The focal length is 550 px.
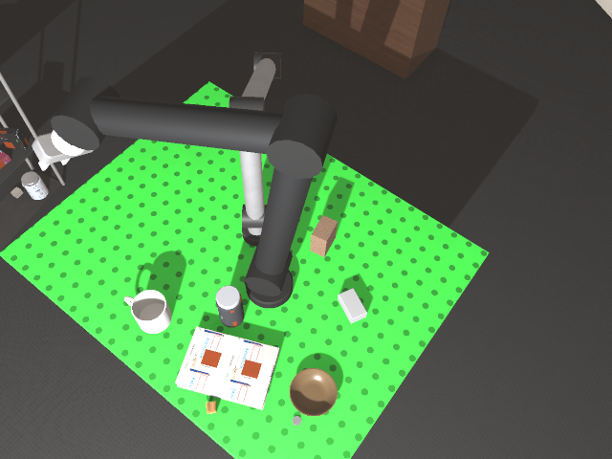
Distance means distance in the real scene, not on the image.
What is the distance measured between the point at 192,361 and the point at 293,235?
42.2 cm

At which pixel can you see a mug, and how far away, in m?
[149, 311], 1.436 m

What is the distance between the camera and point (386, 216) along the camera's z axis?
5.300 feet

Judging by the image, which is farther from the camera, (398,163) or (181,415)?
(398,163)

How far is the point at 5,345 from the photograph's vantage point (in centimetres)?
200.4

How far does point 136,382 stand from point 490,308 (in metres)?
1.344

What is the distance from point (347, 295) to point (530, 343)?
994mm

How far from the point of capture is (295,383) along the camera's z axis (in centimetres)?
133.7

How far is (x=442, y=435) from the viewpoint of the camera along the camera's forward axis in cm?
189.1

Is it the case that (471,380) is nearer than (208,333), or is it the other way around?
(208,333)

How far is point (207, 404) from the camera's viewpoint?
4.270 feet

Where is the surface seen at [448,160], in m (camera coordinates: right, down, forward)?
(0.648, -0.314, 2.511)

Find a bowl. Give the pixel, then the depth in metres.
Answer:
(313, 392), 1.342 metres

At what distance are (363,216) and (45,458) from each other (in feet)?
4.285

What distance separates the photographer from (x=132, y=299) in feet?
4.528

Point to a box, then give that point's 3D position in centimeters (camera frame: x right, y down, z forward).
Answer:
(323, 235), at (4.7, 1.7, 147.1)

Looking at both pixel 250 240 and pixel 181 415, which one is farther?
pixel 181 415

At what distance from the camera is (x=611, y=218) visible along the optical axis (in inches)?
93.49

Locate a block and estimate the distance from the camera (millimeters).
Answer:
(352,305), 1433 millimeters

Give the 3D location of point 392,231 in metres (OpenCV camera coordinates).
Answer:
(0.248, 0.007, 1.589)

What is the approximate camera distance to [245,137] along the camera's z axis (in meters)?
0.931
